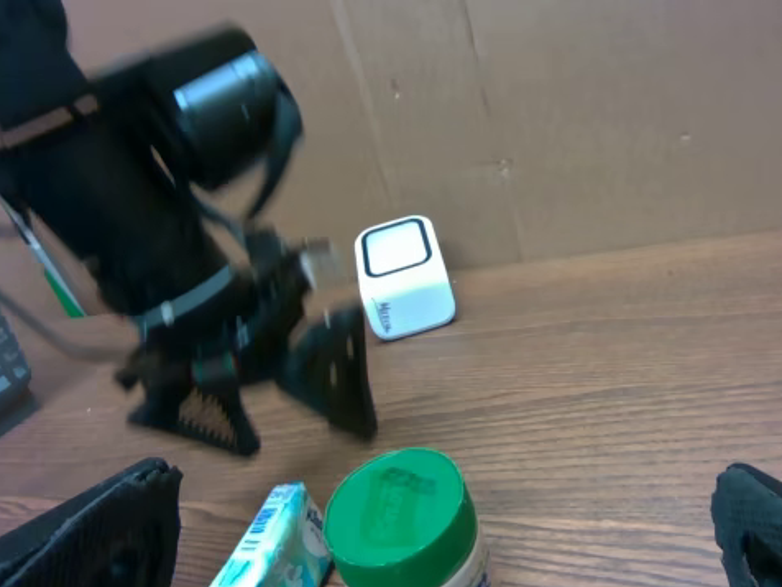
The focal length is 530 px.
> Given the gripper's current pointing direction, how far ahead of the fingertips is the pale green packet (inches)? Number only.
4.8
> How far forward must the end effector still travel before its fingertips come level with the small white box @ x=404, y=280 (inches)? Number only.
16.5
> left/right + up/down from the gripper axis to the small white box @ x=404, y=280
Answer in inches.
left by 2.3; down by 5.4
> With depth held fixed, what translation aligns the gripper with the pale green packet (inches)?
left by 3.7; down by 6.6
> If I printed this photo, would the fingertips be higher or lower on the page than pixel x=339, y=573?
higher
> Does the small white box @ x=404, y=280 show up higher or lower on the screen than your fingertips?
higher
